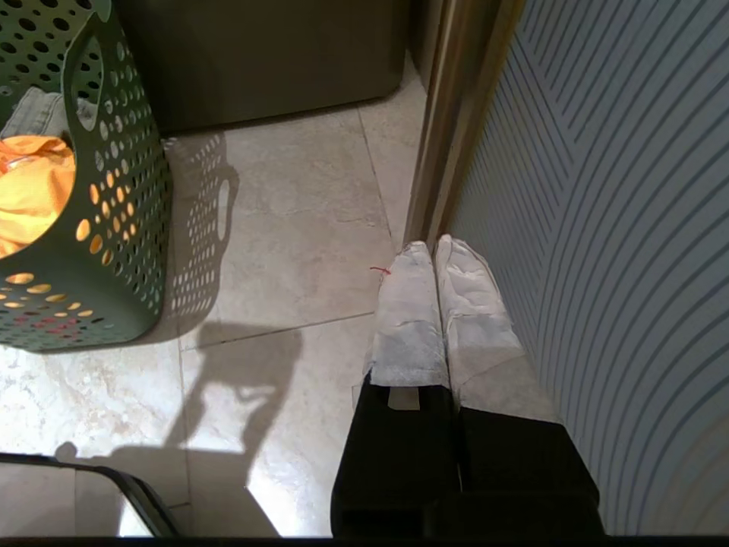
1. Could you estimate how far the spot at pixel x=287, y=194 is from the camera?
(1) 80 cm (2) 377 cm (3) 174 cm
(1) 80 cm
2. Checking: how far is the spot at pixel x=648, y=25 from the spot at pixel x=287, y=194?
(1) 253 cm (2) 63 cm (3) 160 cm (4) 101 cm
(2) 63 cm
3. How much distance separates the camera from the spot at pixel x=648, y=25?
(1) 13 cm (2) 23 cm (3) 38 cm
(2) 23 cm
